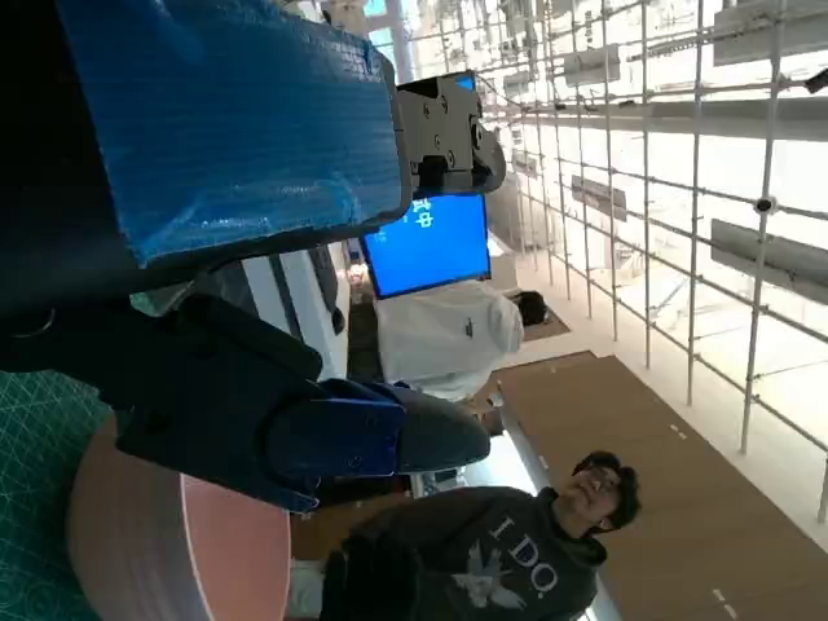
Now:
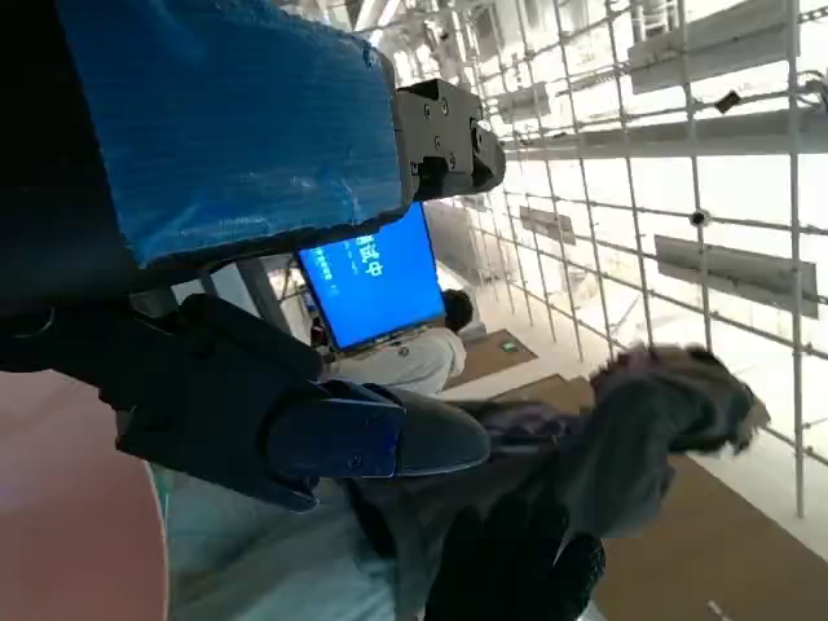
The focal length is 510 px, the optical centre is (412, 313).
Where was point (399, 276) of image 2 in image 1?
[447, 231]
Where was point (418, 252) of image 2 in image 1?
[469, 210]
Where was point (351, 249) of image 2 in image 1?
hidden
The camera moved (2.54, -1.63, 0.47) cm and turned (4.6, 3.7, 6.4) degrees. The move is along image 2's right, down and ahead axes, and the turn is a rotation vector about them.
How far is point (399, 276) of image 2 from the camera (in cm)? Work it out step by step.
Same point in image 1: (447, 231)
Lens distortion: small
Corrected for the turn = (447, 231) rotated by (-4.6, -3.7, -6.4) degrees = (407, 271)
Shift in x = 407 - 399 = 8 px, too small to triangulate
Depth by eye ≈ 137.2 cm
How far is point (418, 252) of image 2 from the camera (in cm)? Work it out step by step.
Same point in image 1: (469, 210)
Lens distortion: small
Corrected for the turn = (469, 210) rotated by (-4.6, -3.7, -6.4) degrees = (426, 249)
Shift in x = 426 - 418 = 8 px, too small to triangulate
Depth by eye ≈ 136.4 cm
